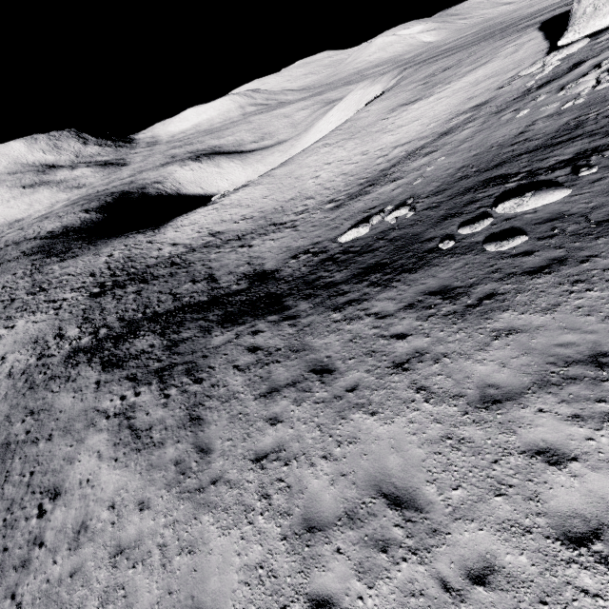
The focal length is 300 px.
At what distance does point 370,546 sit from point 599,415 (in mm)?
4170

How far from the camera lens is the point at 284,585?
5.20 metres

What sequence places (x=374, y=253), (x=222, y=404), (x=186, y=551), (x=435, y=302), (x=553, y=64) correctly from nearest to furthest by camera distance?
(x=186, y=551) → (x=435, y=302) → (x=222, y=404) → (x=374, y=253) → (x=553, y=64)

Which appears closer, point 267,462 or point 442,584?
point 442,584

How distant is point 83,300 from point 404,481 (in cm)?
3630

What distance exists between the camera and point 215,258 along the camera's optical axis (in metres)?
30.4

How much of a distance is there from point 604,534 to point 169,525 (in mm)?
8207

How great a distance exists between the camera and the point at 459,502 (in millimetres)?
4824

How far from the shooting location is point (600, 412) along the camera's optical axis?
15.6ft

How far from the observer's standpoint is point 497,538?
4.30 metres

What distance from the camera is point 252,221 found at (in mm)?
36156

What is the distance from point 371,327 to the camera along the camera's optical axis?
9.38 meters

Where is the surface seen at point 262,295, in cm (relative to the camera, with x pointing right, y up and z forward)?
(-238, 51, 1712)

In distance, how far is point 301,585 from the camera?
5.07 m

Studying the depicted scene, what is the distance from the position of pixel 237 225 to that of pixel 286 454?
33466 mm

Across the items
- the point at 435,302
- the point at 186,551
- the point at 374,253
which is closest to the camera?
the point at 186,551

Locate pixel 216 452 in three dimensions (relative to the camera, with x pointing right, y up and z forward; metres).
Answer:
(-2.47, -4.15, 8.54)

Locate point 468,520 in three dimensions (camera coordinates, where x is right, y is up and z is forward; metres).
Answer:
(2.48, -3.26, 4.61)

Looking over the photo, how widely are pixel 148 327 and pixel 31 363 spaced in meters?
10.4

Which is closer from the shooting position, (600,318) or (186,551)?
(600,318)

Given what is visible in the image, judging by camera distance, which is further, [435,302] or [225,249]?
[225,249]

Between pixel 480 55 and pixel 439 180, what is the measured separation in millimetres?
34851

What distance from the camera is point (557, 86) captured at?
763 inches
